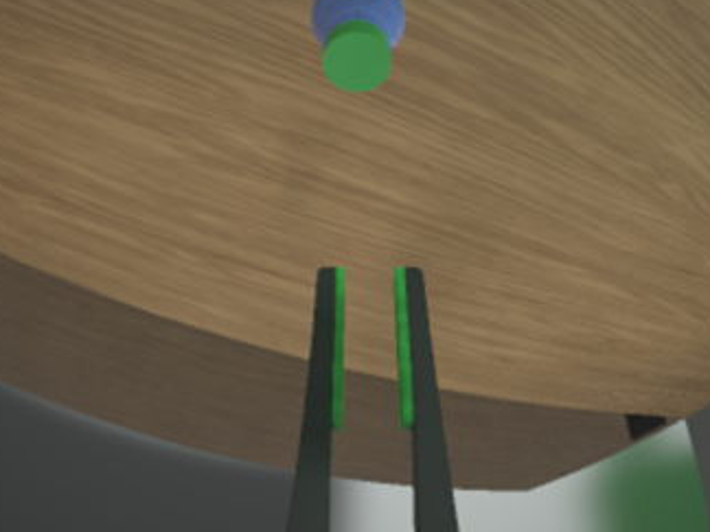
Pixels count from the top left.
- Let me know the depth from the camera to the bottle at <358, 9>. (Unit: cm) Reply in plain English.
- The camera sees the bottle at <358, 9> at a depth of 20.4 centimetres.
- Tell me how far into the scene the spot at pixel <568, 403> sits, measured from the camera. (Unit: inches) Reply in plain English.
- The spot at pixel <568, 403> sits 35.2 inches from the camera.
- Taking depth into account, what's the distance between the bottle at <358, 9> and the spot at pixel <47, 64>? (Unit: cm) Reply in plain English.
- distance from the bottle at <358, 9> to the spot at pixel <47, 64> is roughly 31.6 centimetres
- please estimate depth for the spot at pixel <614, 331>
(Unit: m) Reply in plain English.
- The spot at pixel <614, 331> lies at roughly 0.683 metres from the camera.
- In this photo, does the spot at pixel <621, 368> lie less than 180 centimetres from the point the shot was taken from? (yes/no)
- Yes
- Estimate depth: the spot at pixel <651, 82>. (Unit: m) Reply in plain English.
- The estimated depth of the spot at pixel <651, 82> from the camera is 0.360 metres.
